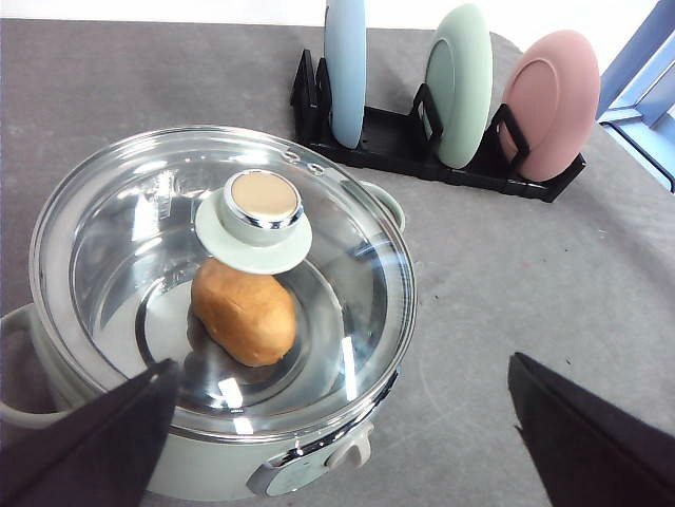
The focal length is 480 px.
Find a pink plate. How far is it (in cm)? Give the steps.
Position in the image: (552, 94)
Edges: (539, 39), (569, 163)
Size in the image = sqrt((569 - 539)**2 + (163 - 39)**2) = 128 px
Actual size ~ 17.1 cm
Distance from the camera = focal length * actual size / size in the image = 480 * 17.1 / 128 = 64.1 cm
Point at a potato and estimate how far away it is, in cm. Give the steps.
Position in the image: (245, 311)
Edges: (199, 269), (289, 349)
Size in the image = sqrt((289 - 199)**2 + (349 - 269)**2) = 120 px
Actual size ~ 8.8 cm
Distance from the camera = focal length * actual size / size in the image = 480 * 8.8 / 120 = 35.2 cm
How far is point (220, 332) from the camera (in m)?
0.348
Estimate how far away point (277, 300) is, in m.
0.347
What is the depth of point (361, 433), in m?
0.302
